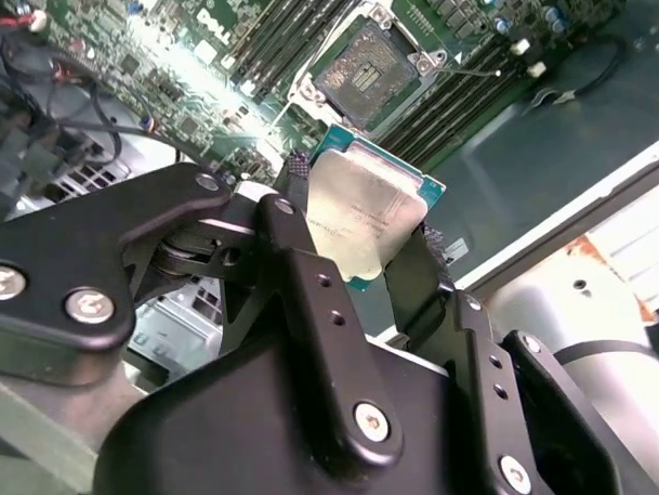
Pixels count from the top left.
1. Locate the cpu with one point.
(364,220)
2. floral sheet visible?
nope
